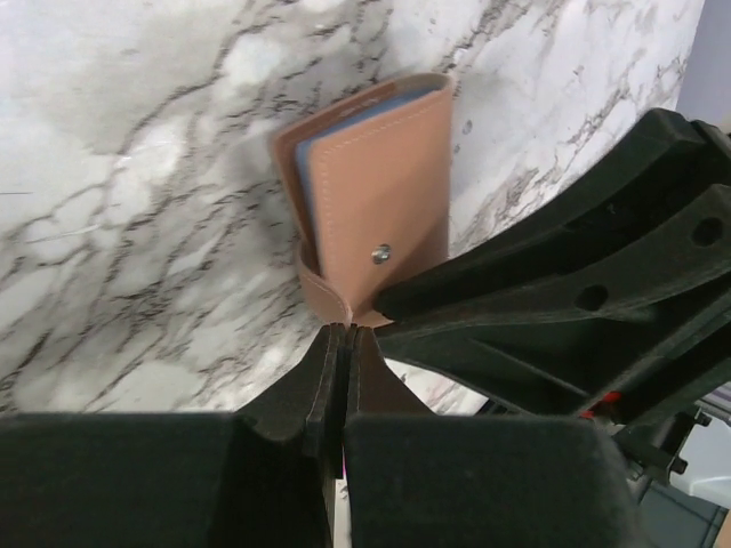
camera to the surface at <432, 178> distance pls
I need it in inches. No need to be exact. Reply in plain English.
Approximately 7 inches.
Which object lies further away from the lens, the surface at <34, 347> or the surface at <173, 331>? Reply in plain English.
the surface at <173, 331>
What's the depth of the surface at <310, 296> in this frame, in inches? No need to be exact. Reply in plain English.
The camera is 7 inches from the surface at <310, 296>.
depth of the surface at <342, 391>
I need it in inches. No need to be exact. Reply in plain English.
Depth: 4 inches.
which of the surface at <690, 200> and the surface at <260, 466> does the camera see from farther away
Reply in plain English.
Probably the surface at <690, 200>.
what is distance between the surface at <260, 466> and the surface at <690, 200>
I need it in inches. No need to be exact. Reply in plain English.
Best guess: 6 inches.
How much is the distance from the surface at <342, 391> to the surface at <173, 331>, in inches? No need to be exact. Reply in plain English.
It's about 3 inches.
